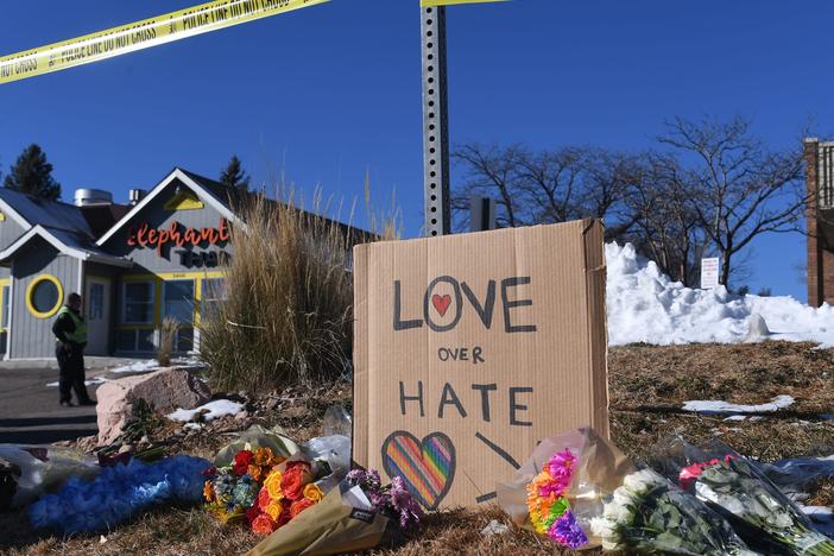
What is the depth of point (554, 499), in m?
2.455
